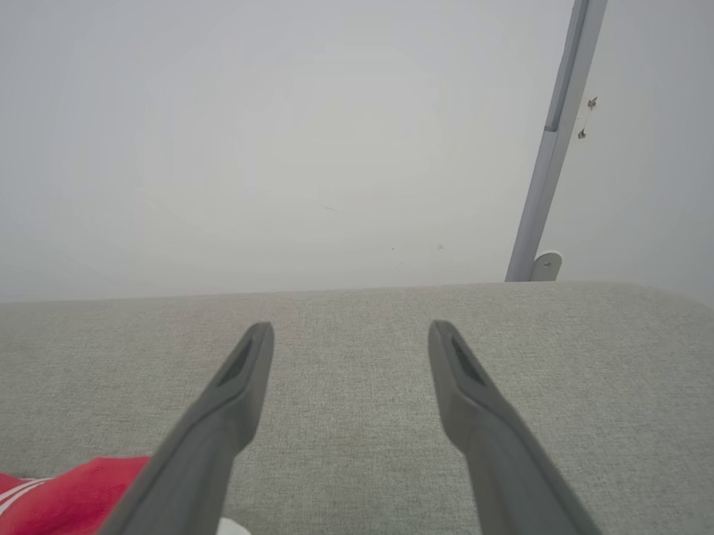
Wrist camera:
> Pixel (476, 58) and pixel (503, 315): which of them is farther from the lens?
pixel (476, 58)
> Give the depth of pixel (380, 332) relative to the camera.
324 mm
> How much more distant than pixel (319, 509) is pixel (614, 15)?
224 mm
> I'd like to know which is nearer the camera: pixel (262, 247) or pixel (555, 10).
pixel (555, 10)
